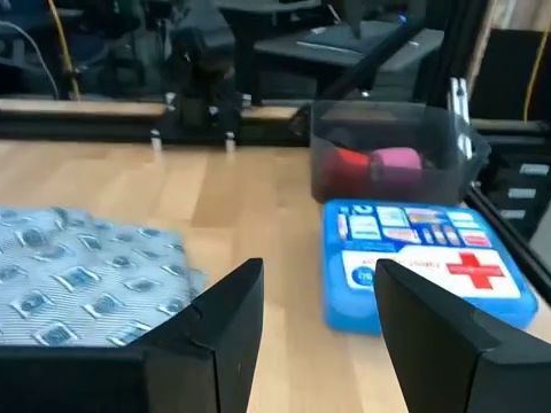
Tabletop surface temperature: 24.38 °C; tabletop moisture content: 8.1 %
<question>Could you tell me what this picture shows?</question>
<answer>A gripper's two black fingers reach over a wooden tabletop holding a patterned cloth, a blue first-aid-style box and a dark translucent bin with red and pink items inside.</answer>
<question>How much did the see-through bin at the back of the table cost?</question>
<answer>Can't tell from the photo.</answer>
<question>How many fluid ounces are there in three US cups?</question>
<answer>Three US cups contain 24 US fluid ounces.</answer>
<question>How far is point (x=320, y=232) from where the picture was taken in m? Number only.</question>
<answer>0.395</answer>
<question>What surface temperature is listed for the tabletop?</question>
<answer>The listed surface temperature is 24.38 °C.</answer>
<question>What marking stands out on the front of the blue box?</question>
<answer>It has a red cross on a white band.</answer>
